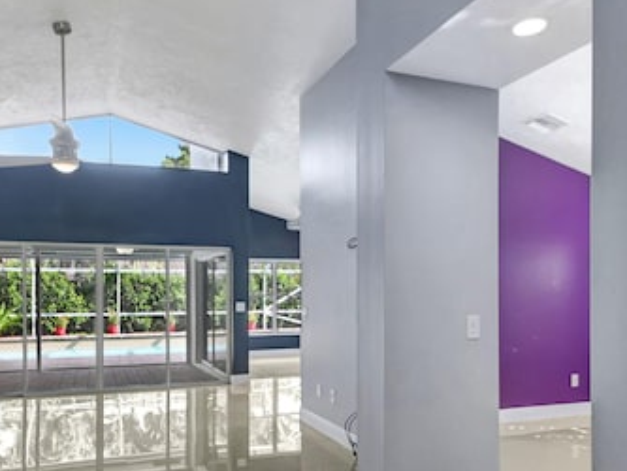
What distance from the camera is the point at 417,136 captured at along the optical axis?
3253mm

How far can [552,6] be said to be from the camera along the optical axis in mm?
2491

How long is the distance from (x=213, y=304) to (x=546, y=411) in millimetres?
4589

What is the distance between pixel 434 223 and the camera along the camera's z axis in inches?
129

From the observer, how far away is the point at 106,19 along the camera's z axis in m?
5.09

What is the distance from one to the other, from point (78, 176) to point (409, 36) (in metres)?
5.76

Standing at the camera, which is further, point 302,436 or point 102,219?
point 102,219

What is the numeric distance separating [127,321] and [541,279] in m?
5.19

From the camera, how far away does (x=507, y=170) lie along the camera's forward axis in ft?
19.9

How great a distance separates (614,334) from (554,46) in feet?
5.68

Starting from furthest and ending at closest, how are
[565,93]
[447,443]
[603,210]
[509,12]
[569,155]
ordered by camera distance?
1. [569,155]
2. [565,93]
3. [447,443]
4. [509,12]
5. [603,210]

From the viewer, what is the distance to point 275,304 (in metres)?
11.0

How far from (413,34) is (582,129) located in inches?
125

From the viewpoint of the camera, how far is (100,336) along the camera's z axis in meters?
7.33

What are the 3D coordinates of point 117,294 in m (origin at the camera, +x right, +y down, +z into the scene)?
(-2.63, 0.81, 7.67)

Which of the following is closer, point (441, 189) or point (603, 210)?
point (603, 210)

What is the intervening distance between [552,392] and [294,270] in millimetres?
6102

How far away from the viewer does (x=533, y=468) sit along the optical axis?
14.5 ft

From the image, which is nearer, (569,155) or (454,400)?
(454,400)

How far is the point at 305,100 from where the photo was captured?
611 cm

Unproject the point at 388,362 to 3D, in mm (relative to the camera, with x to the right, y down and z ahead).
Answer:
(402, 688, 3093)

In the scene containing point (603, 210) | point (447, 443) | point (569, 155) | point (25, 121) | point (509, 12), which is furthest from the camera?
point (25, 121)

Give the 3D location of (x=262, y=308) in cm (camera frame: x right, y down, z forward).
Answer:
(-98, 140, 1095)
